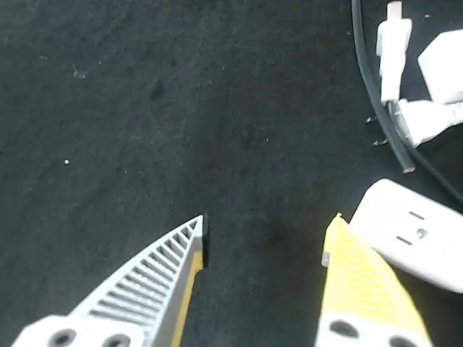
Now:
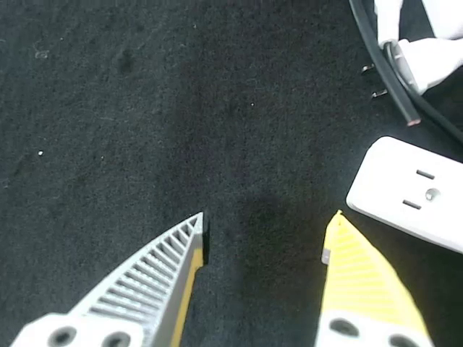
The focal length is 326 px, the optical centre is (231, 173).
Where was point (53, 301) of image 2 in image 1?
[60, 302]
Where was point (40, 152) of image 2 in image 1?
[67, 161]
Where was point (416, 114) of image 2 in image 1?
[411, 163]
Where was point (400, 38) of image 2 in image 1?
[400, 98]
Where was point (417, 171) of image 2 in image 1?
[409, 212]
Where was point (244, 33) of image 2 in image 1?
[266, 78]
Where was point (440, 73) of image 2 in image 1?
[432, 131]
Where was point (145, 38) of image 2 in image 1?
[177, 72]
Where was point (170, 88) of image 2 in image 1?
[195, 117]
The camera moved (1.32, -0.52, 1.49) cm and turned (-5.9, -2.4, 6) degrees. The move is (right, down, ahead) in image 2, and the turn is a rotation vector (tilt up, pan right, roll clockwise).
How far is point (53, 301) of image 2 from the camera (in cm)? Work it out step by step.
In image 1: (60, 302)
Lens distortion: small
With the camera's turn undone = (60, 302) rotated by (5.9, 2.4, -6) degrees = (95, 278)
Parallax in x = 95 - 53 = 42 px
Pixels from centre = 95 - 231 = -136 px
Depth = (focal length × move right - pixels from centre × move ahead) / parallax = (326 × 1.32 - (-136) × 1.49) / 42 = (430.32 - (-202.64)) / 42 = 632.96 / 42 = 15.1 cm
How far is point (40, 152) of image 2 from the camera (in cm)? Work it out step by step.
In image 1: (67, 161)
Lens distortion: small
With the camera's turn undone = (67, 161) rotated by (5.9, 2.4, -6) degrees = (81, 144)
Parallax in x = 81 - 40 = 41 px
Pixels from centre = 81 - 231 = -150 px
Depth = (focal length × move right - pixels from centre × move ahead) / parallax = (326 × 1.32 - (-150) × 1.49) / 41 = (430.32 - (-223.5)) / 41 = 653.82 / 41 = 15.9 cm
